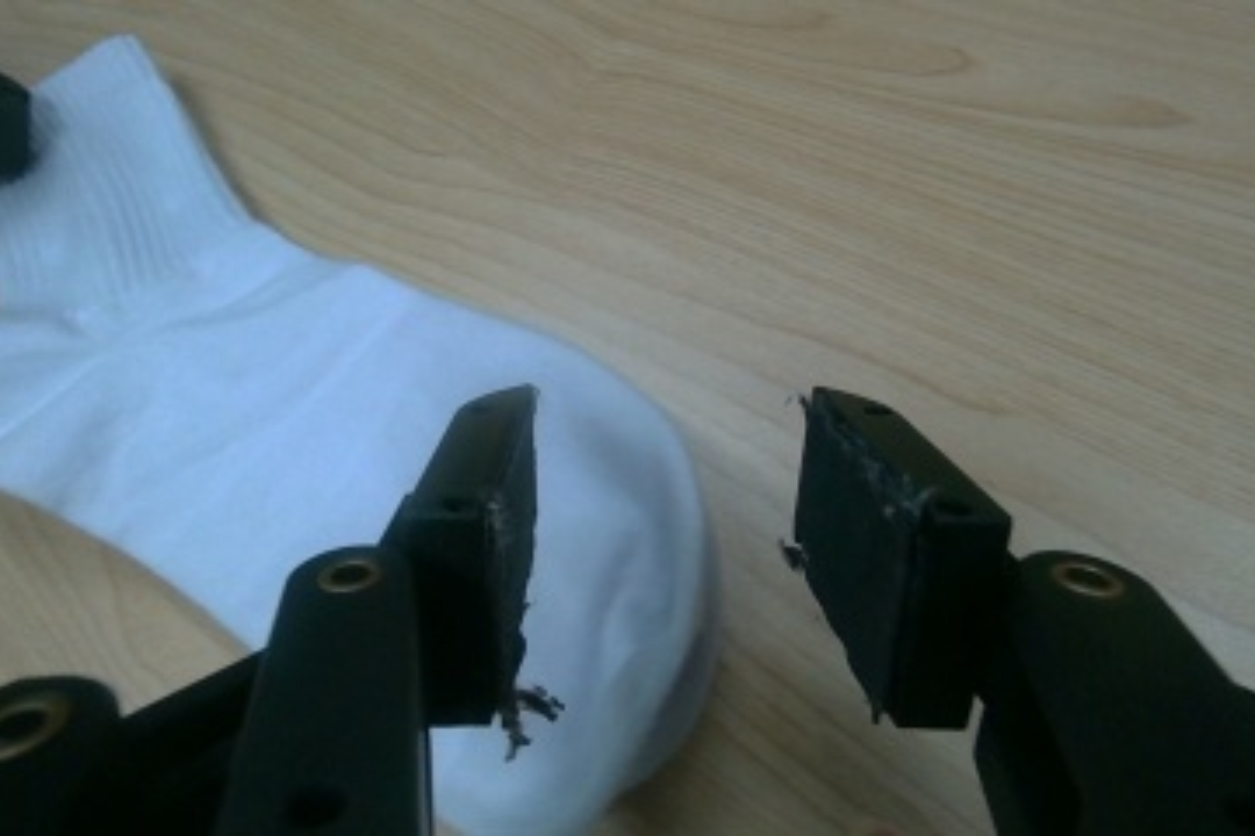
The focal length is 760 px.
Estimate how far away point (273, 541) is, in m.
0.156
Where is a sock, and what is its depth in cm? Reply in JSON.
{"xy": [203, 384], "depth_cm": 17.7}
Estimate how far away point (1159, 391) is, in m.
0.147
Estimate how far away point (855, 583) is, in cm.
8.2
